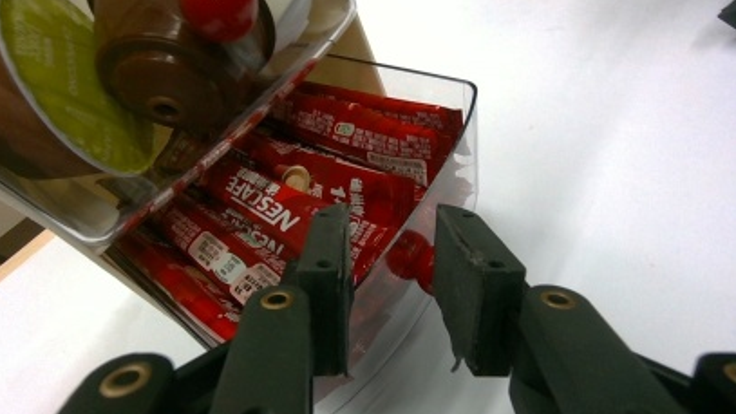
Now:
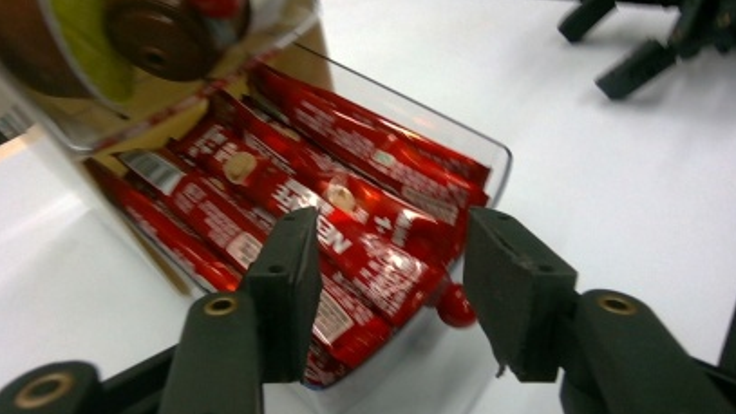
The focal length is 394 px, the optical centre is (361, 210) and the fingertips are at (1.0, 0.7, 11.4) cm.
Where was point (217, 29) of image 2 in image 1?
[240, 55]
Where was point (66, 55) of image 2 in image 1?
[52, 129]
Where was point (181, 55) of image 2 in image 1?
[194, 97]
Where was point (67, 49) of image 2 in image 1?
[50, 123]
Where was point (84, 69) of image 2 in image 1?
[79, 142]
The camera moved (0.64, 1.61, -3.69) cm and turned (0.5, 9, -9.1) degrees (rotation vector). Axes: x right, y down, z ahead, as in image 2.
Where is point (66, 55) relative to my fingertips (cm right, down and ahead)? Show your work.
In image 1: (52, 129)
Lens distortion: small
Corrected for the turn = (52, 129) rotated by (-0.5, -9, 9.1) degrees = (-41, 60)
Shift in x = -41 - 66 = -107 px
Pixels from centre = -41 - 361 = -402 px
Depth = (focal length * move right - pixels from centre * move ahead) / shift = (394 * 0.64 - (-402) * (-3.69)) / (-107) = (252.16 - 1483.38) / (-107) = -1231.22 / (-107) = 11.5 cm
Right of the camera = (x - centre x) * depth / focal length = (66 - 361) * 11.5 / 394 = -8.6 cm
Down from the camera = (y - centre y) * depth / focal length = (55 - 210) * 11.5 / 394 = -4.5 cm
Offset = (right, down, depth) - fingertips = (-8.6, -4.5, 11.5) - (1.0, 0.7, 11.4) = (-9.6, -5.2, 0.1) cm
Would the fingertips close on that exact spot? no
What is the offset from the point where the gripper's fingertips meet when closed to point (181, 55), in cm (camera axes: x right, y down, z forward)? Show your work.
In image 1: (194, 97)
Lens distortion: small
Corrected for the turn = (194, 97) rotated by (-0.5, -9, 9.1) degrees = (138, 60)
Shift in x = 138 - 181 = -43 px
Pixels from centre = 138 - 361 = -223 px
Depth = (focal length * move right - pixels from centre * move ahead) / shift = (394 * 0.64 - (-223) * (-3.69)) / (-43) = (252.16 - 822.87) / (-43) = -570.71 / (-43) = 13.3 cm
Right of the camera = (x - centre x) * depth / focal length = (181 - 361) * 13.3 / 394 = -6.1 cm
Down from the camera = (y - centre y) * depth / focal length = (55 - 210) * 13.3 / 394 = -5.2 cm
Offset = (right, down, depth) - fingertips = (-6.1, -5.2, 13.3) - (1.0, 0.7, 11.4) = (-7.1, -5.9, 1.9) cm
Would the fingertips close on that exact spot? no
